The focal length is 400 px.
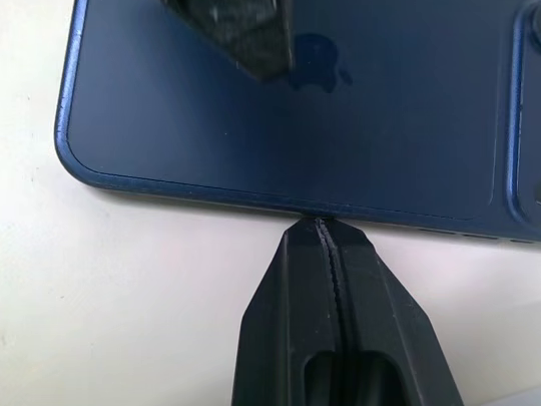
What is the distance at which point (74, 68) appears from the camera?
87 mm

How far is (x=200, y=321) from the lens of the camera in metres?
0.097

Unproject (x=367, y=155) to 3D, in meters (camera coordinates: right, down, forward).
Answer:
(0.023, -0.011, 0.095)

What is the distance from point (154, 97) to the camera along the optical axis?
8.9cm

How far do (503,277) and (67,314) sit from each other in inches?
4.67

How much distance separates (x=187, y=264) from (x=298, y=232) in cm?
3.2

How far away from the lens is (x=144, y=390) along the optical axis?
3.64 inches

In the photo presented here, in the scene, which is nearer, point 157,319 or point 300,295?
point 300,295

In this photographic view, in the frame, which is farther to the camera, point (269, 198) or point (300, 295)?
point (269, 198)

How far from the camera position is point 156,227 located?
0.325 feet

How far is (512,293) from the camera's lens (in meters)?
0.114

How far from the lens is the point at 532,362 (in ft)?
0.360

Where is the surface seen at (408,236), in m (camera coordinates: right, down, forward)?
(0.038, 0.009, 0.107)

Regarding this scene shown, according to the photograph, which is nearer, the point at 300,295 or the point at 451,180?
the point at 300,295

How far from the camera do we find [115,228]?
98 millimetres

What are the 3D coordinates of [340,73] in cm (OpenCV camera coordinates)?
(1.7, -3.1, 9.5)

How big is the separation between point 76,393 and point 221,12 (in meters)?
0.087

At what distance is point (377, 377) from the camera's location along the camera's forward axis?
5.6cm

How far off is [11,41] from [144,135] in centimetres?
5.1

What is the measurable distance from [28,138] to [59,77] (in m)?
0.018

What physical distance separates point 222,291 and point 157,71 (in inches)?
2.13
